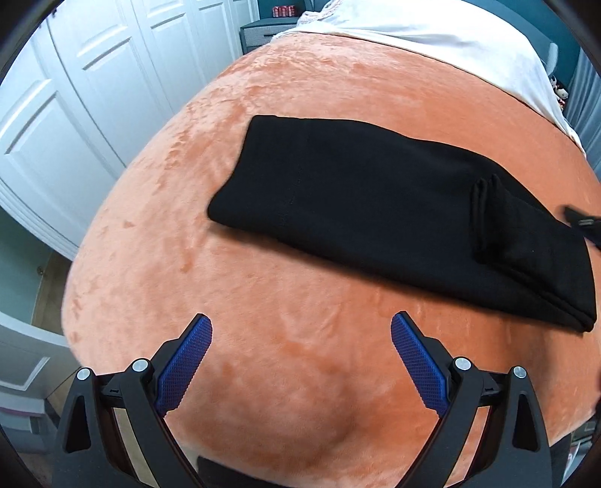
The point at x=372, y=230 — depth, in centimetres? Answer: 21.2 cm
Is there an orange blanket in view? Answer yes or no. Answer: Yes
